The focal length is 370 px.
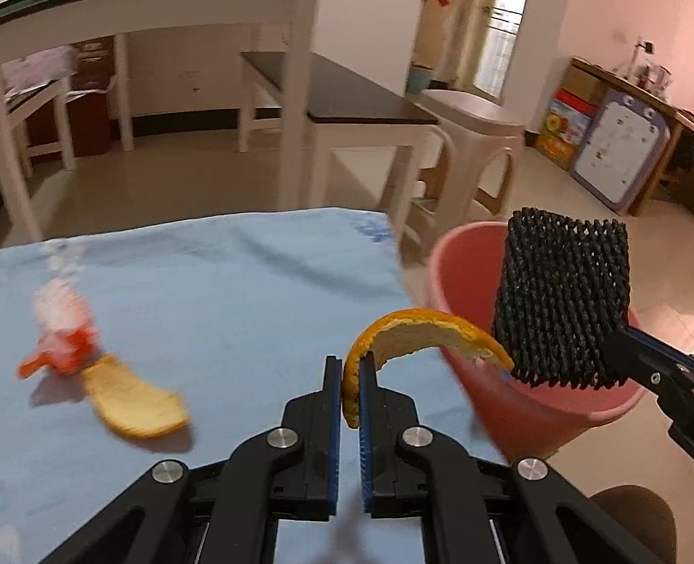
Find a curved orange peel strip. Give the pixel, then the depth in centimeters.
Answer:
(422, 335), 12.7 centimeters

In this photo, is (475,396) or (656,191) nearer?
(475,396)

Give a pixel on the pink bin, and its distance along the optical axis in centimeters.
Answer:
(539, 409), 19.6 centimeters

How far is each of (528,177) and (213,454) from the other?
6.868ft

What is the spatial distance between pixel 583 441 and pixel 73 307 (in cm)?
102.7

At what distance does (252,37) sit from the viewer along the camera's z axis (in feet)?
4.225

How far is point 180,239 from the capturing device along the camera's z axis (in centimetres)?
29.8

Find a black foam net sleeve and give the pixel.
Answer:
[562, 296]

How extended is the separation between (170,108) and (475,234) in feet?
5.626

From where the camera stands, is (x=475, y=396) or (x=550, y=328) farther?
(x=475, y=396)

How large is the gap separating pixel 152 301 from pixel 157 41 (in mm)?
1645

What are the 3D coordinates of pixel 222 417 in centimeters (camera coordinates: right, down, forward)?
(-7.5, 8.2, 20.6)

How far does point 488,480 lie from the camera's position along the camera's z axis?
67mm

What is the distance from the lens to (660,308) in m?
1.201

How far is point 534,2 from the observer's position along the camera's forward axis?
1750mm

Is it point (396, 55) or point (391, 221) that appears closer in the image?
point (391, 221)

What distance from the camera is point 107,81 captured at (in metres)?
1.178

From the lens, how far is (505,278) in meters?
0.192

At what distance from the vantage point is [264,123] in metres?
1.602

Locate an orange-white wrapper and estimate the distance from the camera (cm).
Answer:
[60,333], 18.3 cm

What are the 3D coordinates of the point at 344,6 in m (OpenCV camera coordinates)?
(-0.011, -1.291, 1.392)
